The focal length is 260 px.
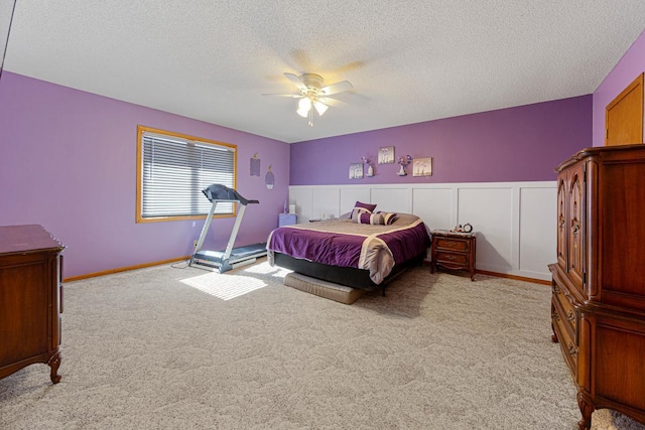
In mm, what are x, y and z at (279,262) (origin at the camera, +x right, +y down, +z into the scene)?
(-593, 656, 3646)

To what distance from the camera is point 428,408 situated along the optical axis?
146cm

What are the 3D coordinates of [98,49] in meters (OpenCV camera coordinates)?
(-2.14, -1.58, 2.51)

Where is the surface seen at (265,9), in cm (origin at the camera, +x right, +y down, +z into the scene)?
(-42, -152, 195)

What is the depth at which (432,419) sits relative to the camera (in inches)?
54.4

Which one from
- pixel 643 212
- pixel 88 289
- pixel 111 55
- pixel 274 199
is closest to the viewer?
pixel 643 212

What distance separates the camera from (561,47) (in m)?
2.38

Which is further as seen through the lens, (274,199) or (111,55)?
(274,199)

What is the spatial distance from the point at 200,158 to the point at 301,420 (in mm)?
4548

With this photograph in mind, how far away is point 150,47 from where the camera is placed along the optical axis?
2461 mm

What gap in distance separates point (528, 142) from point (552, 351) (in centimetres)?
302

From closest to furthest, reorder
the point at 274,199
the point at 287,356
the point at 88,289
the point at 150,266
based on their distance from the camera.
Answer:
the point at 287,356 < the point at 88,289 < the point at 150,266 < the point at 274,199

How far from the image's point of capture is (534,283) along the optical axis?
3.66 meters

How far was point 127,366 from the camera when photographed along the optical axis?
1787 mm

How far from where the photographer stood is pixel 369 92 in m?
3.40

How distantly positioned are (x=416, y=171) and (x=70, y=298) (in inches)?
201

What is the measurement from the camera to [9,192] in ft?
9.78

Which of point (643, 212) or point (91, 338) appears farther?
point (91, 338)

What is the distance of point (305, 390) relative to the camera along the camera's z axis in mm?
1589

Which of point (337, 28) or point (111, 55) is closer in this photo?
point (337, 28)

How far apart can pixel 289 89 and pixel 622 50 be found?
3.32m

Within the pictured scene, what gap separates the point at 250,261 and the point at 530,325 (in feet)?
12.4

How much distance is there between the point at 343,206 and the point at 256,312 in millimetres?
3432
